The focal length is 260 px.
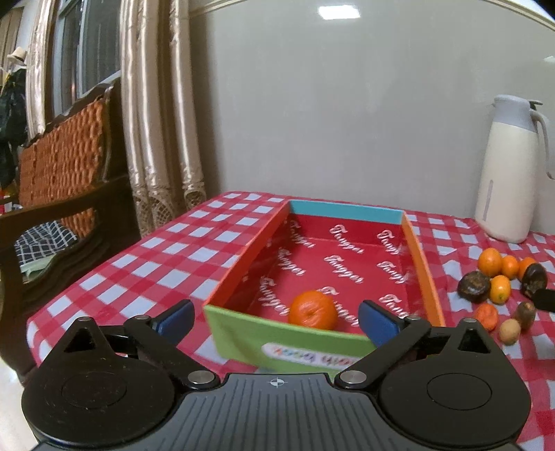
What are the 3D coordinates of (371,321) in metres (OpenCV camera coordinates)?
(0.047, 0.041, 0.120)

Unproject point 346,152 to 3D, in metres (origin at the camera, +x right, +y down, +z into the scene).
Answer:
(0.151, -0.191, 0.531)

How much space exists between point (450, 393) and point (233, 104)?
67.5cm

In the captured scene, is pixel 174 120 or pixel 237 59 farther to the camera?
pixel 174 120

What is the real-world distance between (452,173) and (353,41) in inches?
13.81

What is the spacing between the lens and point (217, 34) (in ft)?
1.665

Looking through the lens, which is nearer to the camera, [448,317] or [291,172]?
[448,317]

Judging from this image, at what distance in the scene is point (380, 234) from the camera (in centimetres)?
34.3

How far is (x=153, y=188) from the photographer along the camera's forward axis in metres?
0.585

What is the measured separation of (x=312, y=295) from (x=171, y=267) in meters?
0.205

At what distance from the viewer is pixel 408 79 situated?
407 millimetres

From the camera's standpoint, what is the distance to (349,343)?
0.143 metres

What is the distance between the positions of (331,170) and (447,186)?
267 millimetres

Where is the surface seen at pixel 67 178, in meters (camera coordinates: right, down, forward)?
(-0.786, -0.230, 0.717)

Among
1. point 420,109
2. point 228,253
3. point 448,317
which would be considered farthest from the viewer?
point 420,109

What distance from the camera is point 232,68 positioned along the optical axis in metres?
0.540

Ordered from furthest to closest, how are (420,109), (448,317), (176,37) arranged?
(176,37) → (420,109) → (448,317)

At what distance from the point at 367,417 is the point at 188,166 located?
66.0cm

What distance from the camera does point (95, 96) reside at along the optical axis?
62.7 cm

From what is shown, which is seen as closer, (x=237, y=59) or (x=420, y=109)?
(x=420, y=109)

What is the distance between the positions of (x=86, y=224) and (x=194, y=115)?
48.7 cm

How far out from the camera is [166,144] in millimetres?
580

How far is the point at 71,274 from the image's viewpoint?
21.28 inches
